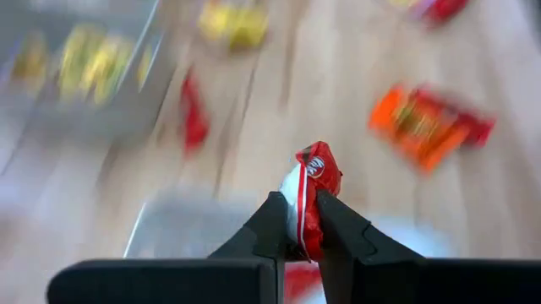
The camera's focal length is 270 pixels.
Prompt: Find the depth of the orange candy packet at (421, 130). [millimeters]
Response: Roughly 267 mm from the viewpoint.

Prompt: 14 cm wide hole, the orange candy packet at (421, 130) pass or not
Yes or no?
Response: Yes.

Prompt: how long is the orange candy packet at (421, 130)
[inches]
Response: 3.3 in, roughly.

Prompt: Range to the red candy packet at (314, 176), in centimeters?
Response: 10.7 cm, roughly.

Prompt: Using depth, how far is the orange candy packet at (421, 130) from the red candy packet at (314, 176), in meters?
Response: About 0.208 m apart.

